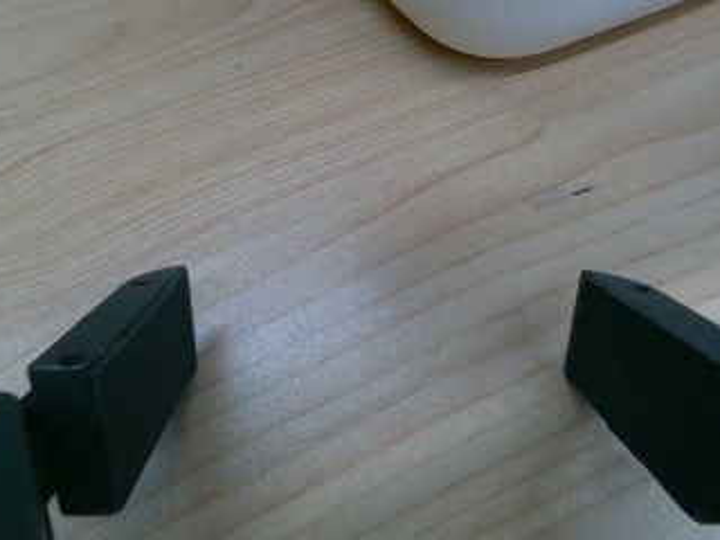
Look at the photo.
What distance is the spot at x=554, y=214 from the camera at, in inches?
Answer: 4.9 inches
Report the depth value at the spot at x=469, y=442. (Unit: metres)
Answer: 0.097 metres
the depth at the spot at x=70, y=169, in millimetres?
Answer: 123 millimetres
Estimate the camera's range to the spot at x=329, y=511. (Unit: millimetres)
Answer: 90 millimetres
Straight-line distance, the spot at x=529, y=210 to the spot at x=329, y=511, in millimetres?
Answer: 84 millimetres
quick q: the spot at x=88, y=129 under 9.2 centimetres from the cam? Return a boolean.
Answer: False
